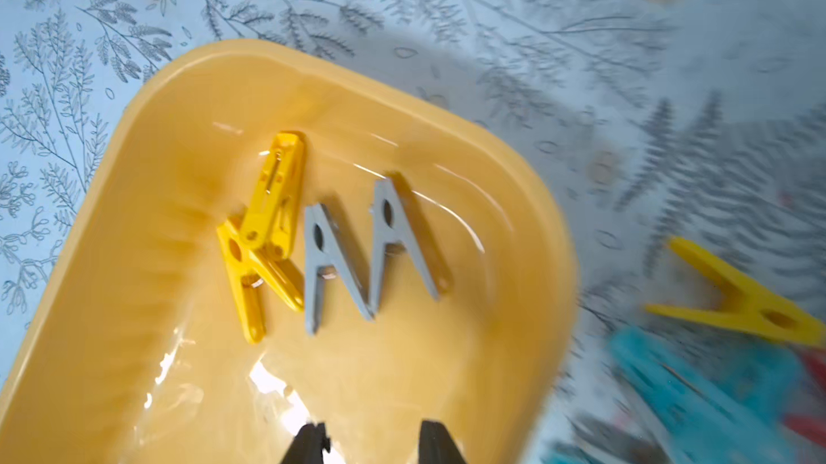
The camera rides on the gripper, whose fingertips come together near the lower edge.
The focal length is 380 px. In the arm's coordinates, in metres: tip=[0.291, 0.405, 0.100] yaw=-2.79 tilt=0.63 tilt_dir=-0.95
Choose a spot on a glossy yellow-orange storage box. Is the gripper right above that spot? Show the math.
Glossy yellow-orange storage box: at (113, 298)
Spot straight below the gripper: (406, 372)
Gap right in the picture ≈ -0.119 m
Gap up in the picture ≈ 0.031 m
Picture right, in the arm's axes = (cos(yaw), sin(yaw)) = (cos(-2.79), sin(-2.79)) = (-0.939, -0.344)
Picture up, in the arm's axes = (-sin(yaw), cos(yaw)) = (0.344, -0.939)
Move = gap right · picture right + gap up · picture up = -0.119 · (-0.939, -0.344) + 0.031 · (0.344, -0.939) = (0.122, 0.012) m
Target = tip + move = (0.291, 0.405) + (0.122, 0.012) = (0.413, 0.417) m
Distance to move = √(0.122² + 0.012²) = 0.123 m
Lined up (within 0.02 m)? 0.123 ≥ 0.02, so no
